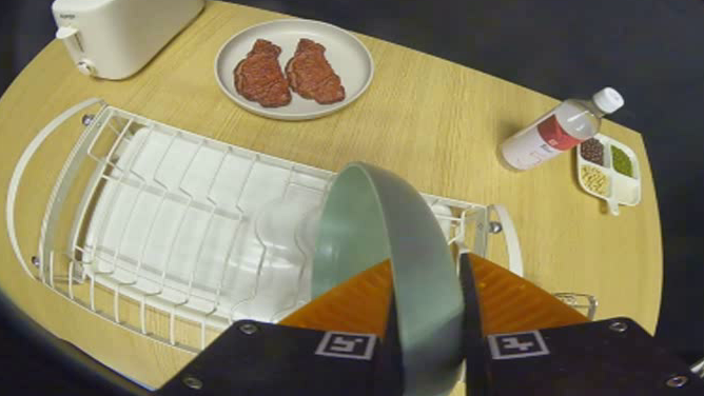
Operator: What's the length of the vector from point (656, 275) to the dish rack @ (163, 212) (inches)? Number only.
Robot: 29.8
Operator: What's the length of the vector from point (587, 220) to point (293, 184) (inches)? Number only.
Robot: 16.9
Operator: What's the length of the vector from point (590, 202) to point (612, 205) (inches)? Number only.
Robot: 1.7
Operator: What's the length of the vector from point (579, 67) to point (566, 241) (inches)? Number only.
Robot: 13.5
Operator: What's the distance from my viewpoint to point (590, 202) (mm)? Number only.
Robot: 453
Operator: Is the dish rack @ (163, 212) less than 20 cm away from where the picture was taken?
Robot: No
